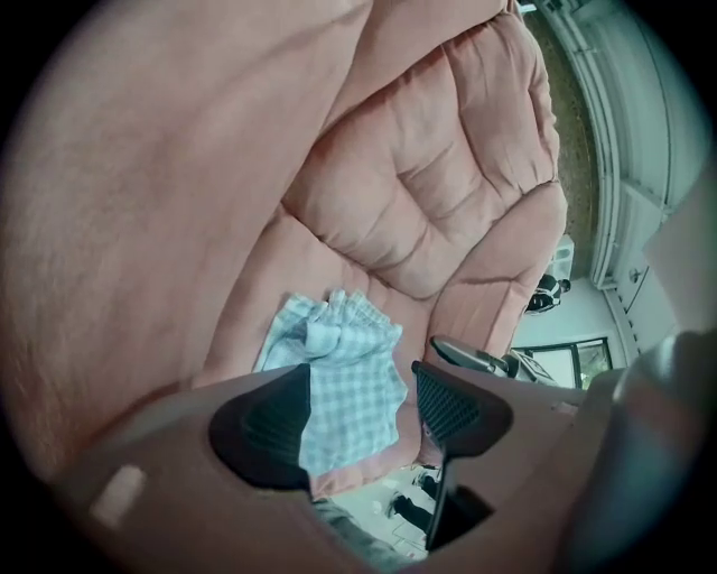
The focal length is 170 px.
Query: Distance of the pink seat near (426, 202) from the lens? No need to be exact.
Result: 26 centimeters, roughly.
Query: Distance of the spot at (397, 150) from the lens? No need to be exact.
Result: 18 centimeters, roughly.
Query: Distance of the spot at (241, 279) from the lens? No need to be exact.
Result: 12 centimeters, roughly.
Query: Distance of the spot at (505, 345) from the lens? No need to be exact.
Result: 28 centimeters, roughly.
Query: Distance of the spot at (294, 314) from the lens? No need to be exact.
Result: 15 centimeters, roughly.
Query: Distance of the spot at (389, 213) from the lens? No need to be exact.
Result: 24 centimeters, roughly.
